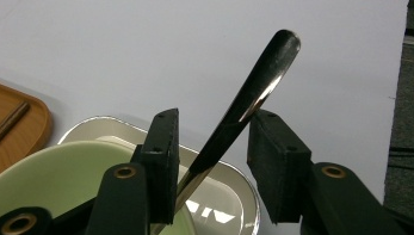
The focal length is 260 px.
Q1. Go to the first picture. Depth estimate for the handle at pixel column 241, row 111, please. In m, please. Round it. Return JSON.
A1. {"answer_m": 0.07}

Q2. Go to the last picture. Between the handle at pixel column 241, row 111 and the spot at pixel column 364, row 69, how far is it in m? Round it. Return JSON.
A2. {"answer_m": 0.18}

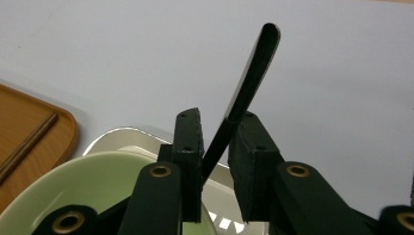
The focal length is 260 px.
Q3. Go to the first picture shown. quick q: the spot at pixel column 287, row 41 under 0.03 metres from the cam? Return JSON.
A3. {"answer": false}

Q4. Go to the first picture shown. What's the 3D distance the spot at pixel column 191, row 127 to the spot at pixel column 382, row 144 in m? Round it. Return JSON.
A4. {"answer_m": 0.13}

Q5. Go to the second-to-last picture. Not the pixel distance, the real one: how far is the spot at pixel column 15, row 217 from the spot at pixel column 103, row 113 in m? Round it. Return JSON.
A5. {"answer_m": 0.17}

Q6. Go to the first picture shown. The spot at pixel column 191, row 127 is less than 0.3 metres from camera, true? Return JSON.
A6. {"answer": true}

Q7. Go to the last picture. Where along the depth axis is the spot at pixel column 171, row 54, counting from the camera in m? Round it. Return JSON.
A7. {"answer_m": 0.27}

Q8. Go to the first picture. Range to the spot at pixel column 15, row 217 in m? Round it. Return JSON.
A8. {"answer_m": 0.06}

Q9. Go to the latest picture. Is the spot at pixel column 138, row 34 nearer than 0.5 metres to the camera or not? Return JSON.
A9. {"answer": true}

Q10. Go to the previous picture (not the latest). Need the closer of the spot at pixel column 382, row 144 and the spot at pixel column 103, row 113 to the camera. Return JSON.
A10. {"answer": "spot at pixel column 382, row 144"}

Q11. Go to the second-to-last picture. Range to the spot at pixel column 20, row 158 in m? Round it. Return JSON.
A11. {"answer_m": 0.20}

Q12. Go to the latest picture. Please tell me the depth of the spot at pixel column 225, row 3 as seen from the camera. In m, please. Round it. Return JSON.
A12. {"answer_m": 0.30}

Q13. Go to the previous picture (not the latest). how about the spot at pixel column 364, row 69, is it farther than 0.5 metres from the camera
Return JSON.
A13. {"answer": false}

